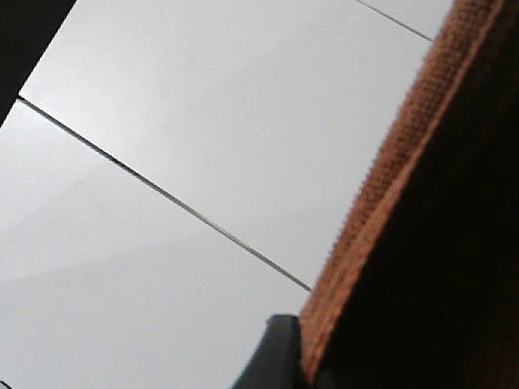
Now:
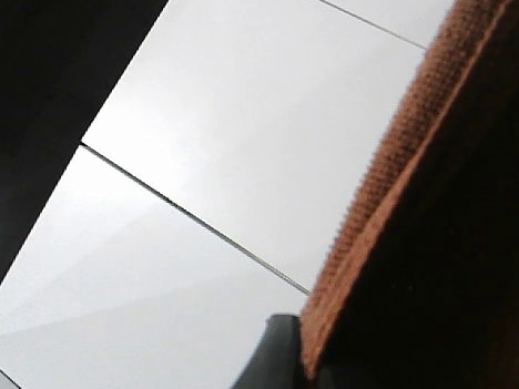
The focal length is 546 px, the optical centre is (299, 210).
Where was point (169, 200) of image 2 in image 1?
[116, 160]
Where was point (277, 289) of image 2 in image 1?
[230, 254]
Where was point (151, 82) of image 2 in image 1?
[95, 32]
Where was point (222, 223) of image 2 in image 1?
[173, 185]
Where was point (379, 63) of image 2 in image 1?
[337, 25]
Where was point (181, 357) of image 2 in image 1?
[131, 320]
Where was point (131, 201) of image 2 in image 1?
[75, 159]
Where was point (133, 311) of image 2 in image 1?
[80, 274]
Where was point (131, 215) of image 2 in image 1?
[76, 175]
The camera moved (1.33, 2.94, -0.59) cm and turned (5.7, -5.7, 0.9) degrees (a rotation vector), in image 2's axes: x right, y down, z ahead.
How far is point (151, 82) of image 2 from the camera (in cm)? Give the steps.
Match in image 1: (95, 32)
Lens distortion: small
Corrected for the turn = (95, 32) rotated by (-5.7, 5.7, -0.9) degrees = (157, 98)
Parallax in y = 98 - 82 = 16 px
Pixels from centre = 98 - 210 = -112 px
Depth = (focal length * move down - pixels from centre * move ahead) / parallax = (546 * 2.94 - (-112) * (-0.59)) / 16 = (1605.24 - 66.08) / 16 = 1539.16 / 16 = 96.2 cm
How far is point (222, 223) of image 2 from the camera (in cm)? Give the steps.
Match in image 1: (173, 185)
Lens distortion: small
Corrected for the turn = (173, 185) rotated by (-5.7, 5.7, -0.9) degrees = (229, 241)
Parallax in y = 241 - 223 = 18 px
Pixels from centre = 241 - 210 = 31 px
Depth = (focal length * move down - pixels from centre * move ahead) / parallax = (546 * 2.94 - 31 * (-0.59)) / 18 = (1605.24 - (-18.29)) / 18 = 1623.53 / 18 = 90.2 cm
